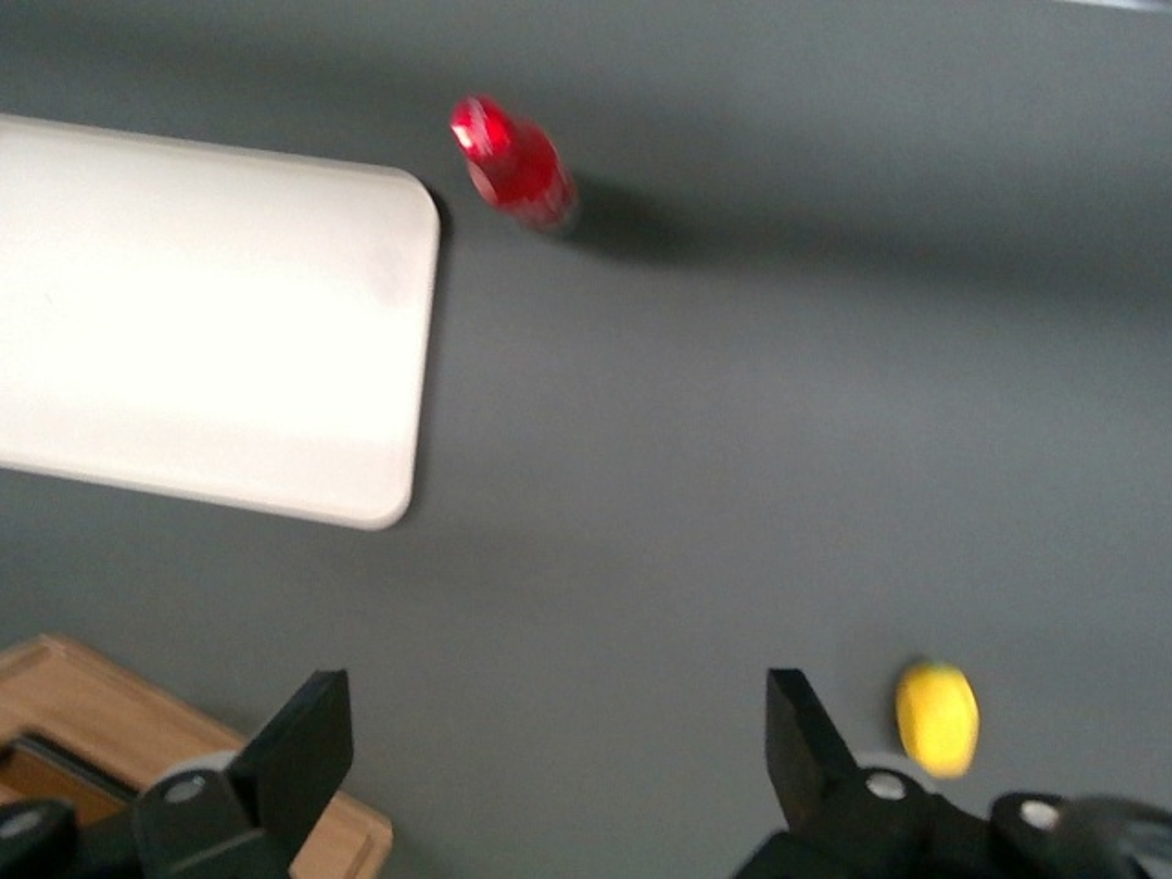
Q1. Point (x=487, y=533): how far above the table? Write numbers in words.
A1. zero millimetres

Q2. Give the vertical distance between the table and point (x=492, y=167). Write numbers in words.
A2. one hundred seventy-four millimetres

